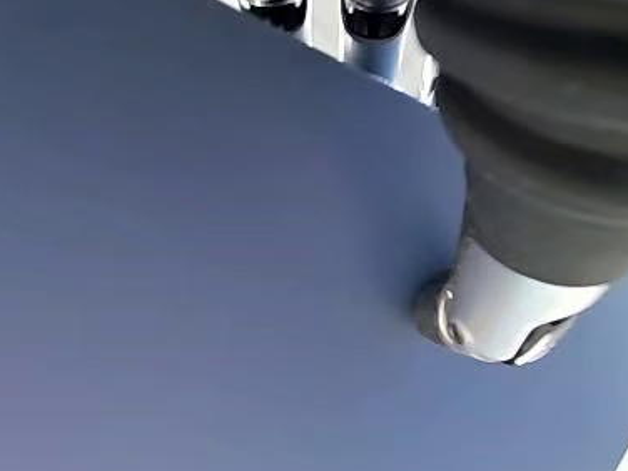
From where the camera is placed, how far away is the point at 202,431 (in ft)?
0.418

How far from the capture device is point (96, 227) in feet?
0.335

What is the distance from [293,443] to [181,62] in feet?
0.351

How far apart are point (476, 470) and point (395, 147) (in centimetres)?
11.6

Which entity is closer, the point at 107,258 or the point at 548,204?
the point at 548,204

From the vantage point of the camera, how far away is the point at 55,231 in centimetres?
10.0

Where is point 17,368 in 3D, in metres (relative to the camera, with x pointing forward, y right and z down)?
(0.105, -0.059, 0.027)

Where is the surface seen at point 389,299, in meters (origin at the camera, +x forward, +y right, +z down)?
(0.132, 0.019, 0.017)

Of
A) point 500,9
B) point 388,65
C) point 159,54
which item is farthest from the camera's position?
point 388,65

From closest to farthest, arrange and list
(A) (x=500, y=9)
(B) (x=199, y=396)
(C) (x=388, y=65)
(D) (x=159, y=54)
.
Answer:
(A) (x=500, y=9)
(D) (x=159, y=54)
(B) (x=199, y=396)
(C) (x=388, y=65)

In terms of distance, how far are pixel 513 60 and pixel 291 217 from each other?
0.064m

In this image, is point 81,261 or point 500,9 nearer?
point 500,9

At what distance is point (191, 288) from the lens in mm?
112

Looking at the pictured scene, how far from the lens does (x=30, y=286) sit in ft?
0.334

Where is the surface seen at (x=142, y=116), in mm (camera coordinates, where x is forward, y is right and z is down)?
(100, -32, -22)

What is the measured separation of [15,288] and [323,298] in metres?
0.065

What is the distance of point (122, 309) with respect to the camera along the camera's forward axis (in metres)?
0.109

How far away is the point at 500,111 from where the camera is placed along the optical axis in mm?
69

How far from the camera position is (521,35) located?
56mm

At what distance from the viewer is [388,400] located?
16.1cm

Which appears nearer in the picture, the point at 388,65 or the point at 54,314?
the point at 54,314

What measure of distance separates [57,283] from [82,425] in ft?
0.110
